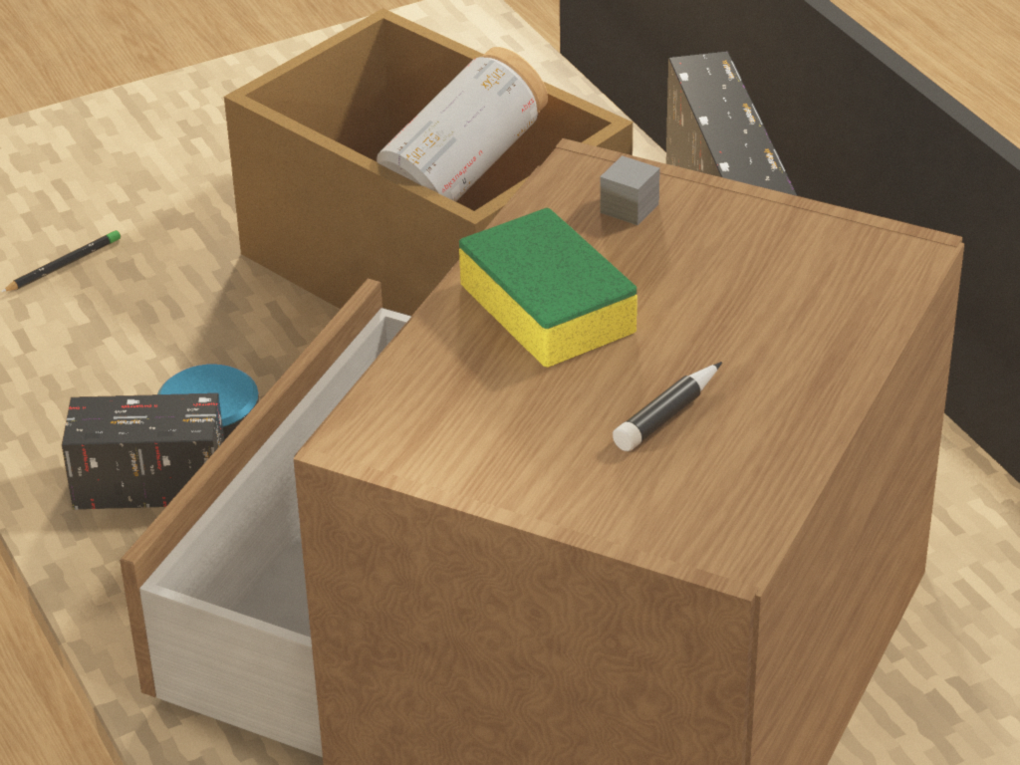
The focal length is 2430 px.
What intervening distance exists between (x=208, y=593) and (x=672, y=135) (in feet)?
2.041

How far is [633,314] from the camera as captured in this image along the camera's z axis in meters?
1.609

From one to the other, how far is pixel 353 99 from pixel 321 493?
78.8 cm

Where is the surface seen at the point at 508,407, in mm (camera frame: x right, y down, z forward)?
(-1, 16, 1564)

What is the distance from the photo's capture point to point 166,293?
86.40 inches

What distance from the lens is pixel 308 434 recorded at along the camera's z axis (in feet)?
6.183

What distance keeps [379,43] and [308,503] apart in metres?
0.799

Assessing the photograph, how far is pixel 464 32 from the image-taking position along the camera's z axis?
2542mm

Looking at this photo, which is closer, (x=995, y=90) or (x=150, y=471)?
(x=150, y=471)

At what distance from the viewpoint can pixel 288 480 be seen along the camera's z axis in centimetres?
187.4

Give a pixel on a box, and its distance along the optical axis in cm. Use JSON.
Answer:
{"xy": [137, 447], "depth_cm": 192.7}

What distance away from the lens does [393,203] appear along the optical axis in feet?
6.684

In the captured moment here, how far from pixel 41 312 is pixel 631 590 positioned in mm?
888

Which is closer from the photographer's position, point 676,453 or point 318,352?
point 676,453

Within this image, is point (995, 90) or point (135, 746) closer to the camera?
point (135, 746)

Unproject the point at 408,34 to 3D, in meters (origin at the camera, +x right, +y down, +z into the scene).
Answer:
(-0.092, -0.317, 2.220)

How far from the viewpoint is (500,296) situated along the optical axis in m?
1.615

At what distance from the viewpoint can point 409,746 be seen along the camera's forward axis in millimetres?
1648

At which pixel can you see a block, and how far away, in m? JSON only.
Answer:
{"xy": [630, 190], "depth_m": 1.705}
